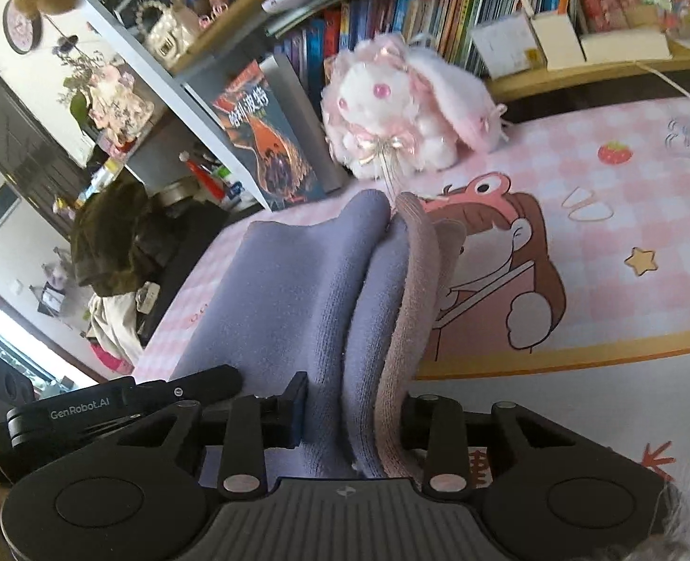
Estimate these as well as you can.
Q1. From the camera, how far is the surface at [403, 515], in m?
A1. About 0.047 m

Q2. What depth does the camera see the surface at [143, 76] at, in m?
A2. About 0.470 m

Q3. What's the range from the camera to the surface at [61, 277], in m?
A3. About 1.961 m

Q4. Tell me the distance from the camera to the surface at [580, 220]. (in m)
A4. About 0.232 m

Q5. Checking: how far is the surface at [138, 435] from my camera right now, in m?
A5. About 0.069 m

